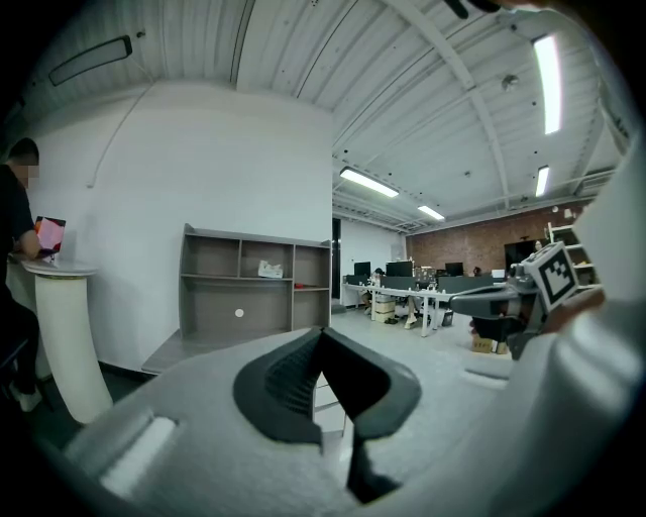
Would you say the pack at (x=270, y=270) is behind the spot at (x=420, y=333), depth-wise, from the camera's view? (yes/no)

no

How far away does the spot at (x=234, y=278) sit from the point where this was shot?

735 mm

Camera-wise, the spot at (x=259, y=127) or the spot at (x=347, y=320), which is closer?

the spot at (x=259, y=127)

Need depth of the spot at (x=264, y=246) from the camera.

946 mm

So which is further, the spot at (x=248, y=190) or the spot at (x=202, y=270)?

the spot at (x=248, y=190)

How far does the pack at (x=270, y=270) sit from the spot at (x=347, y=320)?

2955 mm

